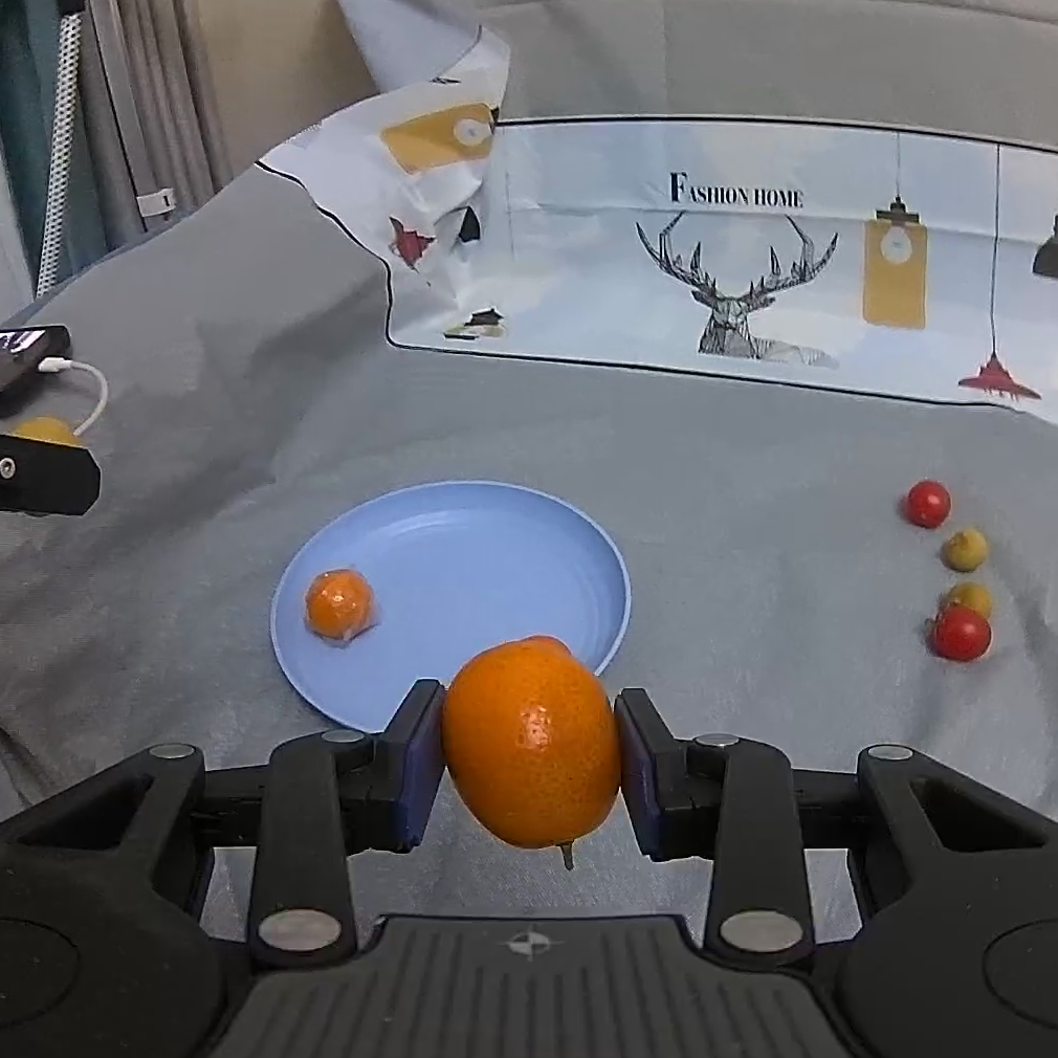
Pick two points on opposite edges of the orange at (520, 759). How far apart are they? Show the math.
Actual size ~ 3.2 cm
Opposite edges: (477, 819), (588, 669)
Apparent size = sqrt((588 - 477)**2 + (819 - 669)**2) = 187 px
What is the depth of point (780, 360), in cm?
64.0
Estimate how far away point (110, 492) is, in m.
0.405
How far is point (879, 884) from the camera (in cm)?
7.3
